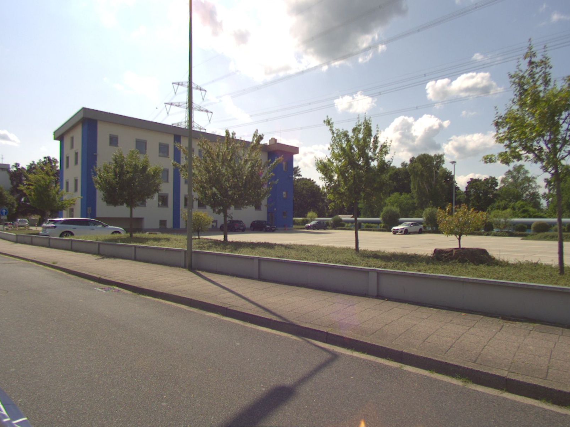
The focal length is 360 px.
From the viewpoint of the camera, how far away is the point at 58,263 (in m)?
9.92

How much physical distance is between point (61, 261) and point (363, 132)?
9.52 metres

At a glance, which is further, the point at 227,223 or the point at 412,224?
the point at 412,224

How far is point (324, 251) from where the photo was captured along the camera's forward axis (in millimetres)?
7257

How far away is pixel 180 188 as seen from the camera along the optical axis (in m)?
44.8

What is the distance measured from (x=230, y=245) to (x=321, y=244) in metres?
2.33

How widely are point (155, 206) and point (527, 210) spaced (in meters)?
49.5

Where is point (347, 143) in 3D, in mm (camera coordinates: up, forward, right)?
(1863, 9762, 1712)

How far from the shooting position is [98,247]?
43.7 feet

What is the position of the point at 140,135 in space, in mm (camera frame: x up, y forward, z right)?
(8975, 41120, -17012)

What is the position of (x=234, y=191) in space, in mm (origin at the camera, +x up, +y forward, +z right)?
(822, 13372, -1904)

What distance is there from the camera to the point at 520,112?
20.6 feet

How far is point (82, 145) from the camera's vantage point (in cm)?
3776

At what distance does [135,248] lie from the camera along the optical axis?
12.2 m

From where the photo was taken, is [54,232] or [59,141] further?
[59,141]

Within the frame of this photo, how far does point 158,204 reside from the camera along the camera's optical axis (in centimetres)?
4261

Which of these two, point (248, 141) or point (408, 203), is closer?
point (248, 141)

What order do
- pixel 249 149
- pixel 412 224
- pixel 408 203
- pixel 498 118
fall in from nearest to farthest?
pixel 498 118, pixel 249 149, pixel 412 224, pixel 408 203

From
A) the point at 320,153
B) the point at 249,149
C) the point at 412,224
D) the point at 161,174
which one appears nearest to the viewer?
the point at 320,153

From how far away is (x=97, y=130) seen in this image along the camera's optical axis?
1483 inches

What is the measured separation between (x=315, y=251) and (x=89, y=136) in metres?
37.7

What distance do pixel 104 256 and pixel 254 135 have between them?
21.7ft

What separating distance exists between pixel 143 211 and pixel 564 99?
1620 inches
